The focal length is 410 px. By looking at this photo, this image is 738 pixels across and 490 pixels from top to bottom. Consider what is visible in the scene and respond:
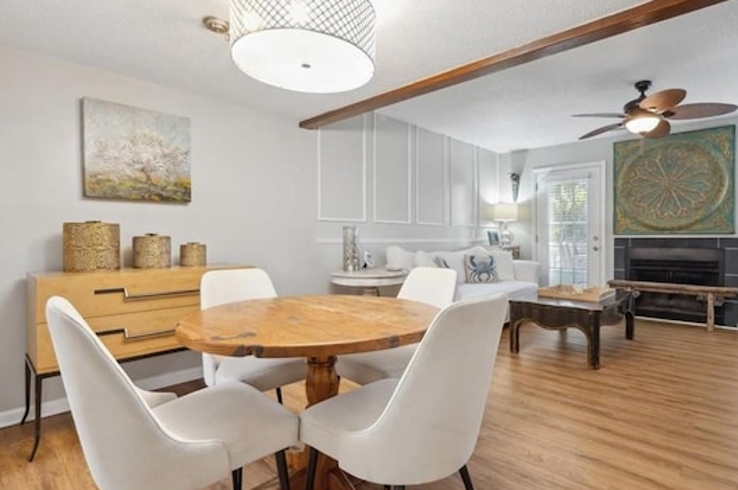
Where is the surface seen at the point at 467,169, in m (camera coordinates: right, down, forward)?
(1.38, -1.05, 5.62)

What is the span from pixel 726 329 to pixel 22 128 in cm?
644

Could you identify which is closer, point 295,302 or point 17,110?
point 295,302

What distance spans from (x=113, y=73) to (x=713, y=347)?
540 cm

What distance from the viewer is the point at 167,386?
121 inches

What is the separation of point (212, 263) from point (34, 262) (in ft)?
3.39

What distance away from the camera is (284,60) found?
1.63 meters

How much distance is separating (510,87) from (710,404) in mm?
2697

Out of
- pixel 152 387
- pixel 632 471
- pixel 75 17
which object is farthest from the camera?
pixel 152 387

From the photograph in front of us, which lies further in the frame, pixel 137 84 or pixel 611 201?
pixel 611 201

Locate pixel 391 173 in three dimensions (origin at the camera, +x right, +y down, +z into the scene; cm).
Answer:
(27, -80, 458)

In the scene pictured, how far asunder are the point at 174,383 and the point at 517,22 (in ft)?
10.6

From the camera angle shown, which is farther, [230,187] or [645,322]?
[645,322]

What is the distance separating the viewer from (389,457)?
44.2 inches

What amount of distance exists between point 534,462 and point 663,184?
14.4 ft

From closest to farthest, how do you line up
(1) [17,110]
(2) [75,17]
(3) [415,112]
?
(2) [75,17]
(1) [17,110]
(3) [415,112]

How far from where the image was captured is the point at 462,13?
199 cm

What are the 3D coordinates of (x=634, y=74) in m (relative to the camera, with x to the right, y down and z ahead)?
(2.05, -1.31, 3.02)

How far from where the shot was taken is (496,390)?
2.74 m

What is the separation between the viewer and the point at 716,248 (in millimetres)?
4420

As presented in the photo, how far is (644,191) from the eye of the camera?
4902mm

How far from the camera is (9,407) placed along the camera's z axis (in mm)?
2534

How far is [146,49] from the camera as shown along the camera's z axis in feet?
8.13
